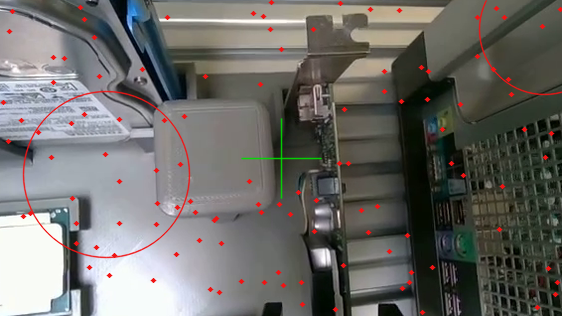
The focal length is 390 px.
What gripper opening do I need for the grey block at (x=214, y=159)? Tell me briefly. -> 2.8 cm
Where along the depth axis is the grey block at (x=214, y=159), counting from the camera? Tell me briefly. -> 9.3 cm or so.
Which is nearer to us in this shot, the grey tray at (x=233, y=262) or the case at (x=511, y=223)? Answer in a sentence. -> The case is closer.
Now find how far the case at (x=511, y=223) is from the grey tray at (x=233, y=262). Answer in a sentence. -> My estimate is 14.6 cm.
